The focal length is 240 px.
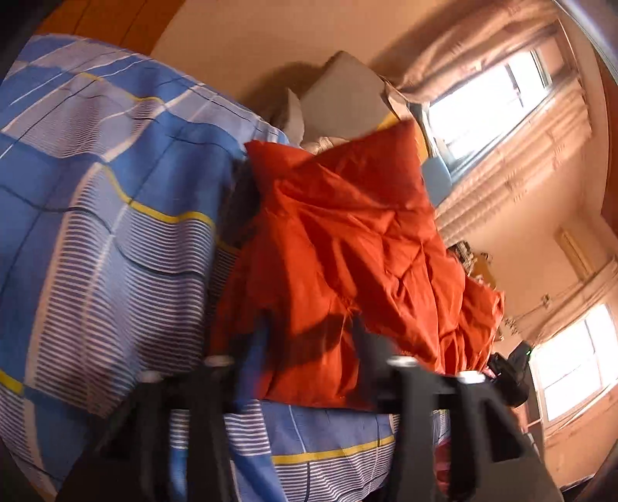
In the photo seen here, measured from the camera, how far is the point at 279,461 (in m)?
0.117

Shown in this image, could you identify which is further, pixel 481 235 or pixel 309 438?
pixel 481 235

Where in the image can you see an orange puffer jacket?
(347,239)

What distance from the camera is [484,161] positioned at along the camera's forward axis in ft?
4.118

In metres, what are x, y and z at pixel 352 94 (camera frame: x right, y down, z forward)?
(0.209, -0.785, 0.917)

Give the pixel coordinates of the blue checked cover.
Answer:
(97, 201)

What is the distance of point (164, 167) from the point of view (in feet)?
0.576

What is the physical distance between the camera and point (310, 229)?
0.482 feet

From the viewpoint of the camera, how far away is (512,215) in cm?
184.2

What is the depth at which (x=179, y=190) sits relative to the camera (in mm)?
174

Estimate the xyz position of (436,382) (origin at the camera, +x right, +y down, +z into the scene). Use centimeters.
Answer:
(4.4, 4.2, 6.6)

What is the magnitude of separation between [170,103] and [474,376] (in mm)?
381

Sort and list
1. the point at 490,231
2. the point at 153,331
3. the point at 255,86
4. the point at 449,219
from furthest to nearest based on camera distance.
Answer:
the point at 490,231 → the point at 449,219 → the point at 255,86 → the point at 153,331

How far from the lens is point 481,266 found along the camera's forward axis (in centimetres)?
221.5

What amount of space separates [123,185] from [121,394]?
0.146 m

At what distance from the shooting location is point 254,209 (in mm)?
227

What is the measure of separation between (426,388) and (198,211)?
18.2cm

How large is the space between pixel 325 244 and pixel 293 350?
0.211 feet

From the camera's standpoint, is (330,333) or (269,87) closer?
(330,333)
